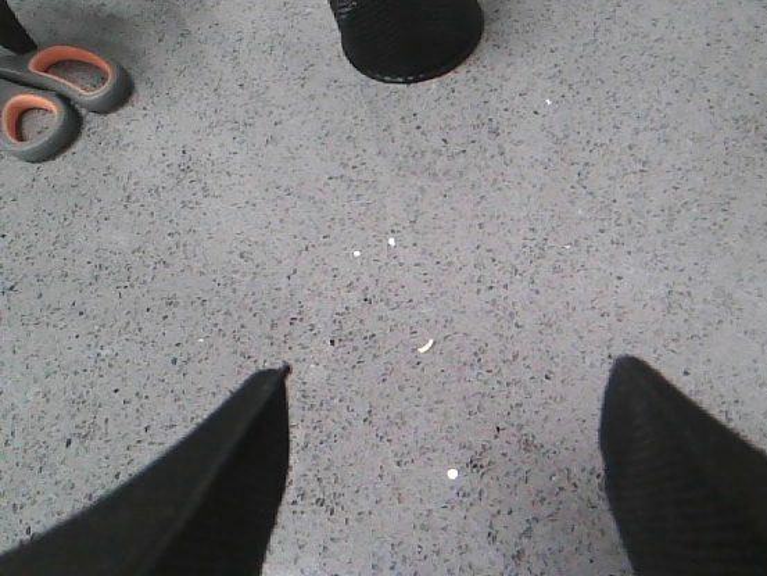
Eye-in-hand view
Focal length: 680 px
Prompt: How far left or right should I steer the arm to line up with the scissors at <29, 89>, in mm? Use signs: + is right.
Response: -239

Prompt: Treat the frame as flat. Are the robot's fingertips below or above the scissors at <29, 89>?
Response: below

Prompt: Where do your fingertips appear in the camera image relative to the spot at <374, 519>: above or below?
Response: above

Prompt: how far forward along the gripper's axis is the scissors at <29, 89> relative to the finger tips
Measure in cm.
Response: 30.6

